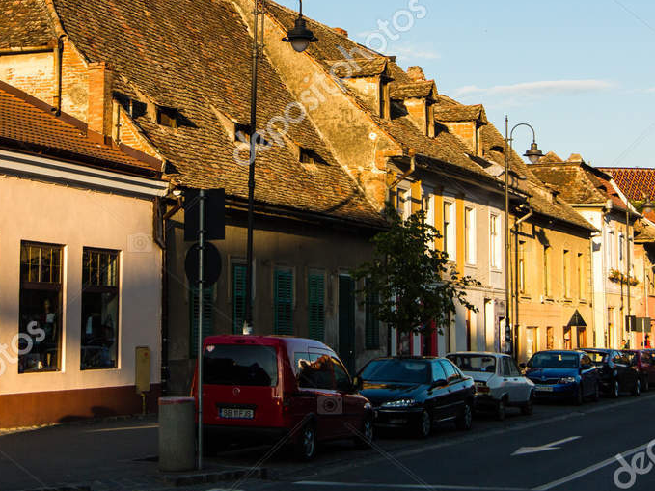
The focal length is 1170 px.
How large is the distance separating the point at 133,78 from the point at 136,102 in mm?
1386

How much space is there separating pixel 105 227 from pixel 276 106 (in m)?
14.1

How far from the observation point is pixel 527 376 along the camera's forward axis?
3326 centimetres

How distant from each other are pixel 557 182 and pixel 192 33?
3357 centimetres

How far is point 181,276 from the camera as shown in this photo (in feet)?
79.1

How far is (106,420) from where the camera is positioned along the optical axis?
21.4 metres

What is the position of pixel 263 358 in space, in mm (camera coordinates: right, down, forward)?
(-918, 1607, 16780)

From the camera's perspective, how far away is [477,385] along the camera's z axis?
27466 millimetres

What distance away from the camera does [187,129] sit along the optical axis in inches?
1052

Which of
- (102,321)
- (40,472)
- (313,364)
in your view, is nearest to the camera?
(40,472)

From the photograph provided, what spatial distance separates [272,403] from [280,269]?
11.8 meters

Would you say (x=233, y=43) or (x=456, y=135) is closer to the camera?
(x=233, y=43)

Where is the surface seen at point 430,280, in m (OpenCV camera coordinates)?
(2.54, 0.85, 29.40)

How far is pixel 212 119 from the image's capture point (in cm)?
2848

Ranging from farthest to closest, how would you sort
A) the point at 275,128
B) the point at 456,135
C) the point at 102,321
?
the point at 456,135 > the point at 275,128 > the point at 102,321

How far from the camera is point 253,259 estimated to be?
2472 cm

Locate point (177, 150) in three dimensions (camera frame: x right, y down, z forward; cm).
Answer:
(-323, -206, 2509)

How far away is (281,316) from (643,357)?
20.9 meters

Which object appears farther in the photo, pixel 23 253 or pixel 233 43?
pixel 233 43

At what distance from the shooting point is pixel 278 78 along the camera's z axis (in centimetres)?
3728

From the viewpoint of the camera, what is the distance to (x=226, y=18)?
36397 mm

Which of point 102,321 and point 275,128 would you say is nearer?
point 102,321

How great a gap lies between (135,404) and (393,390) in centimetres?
500
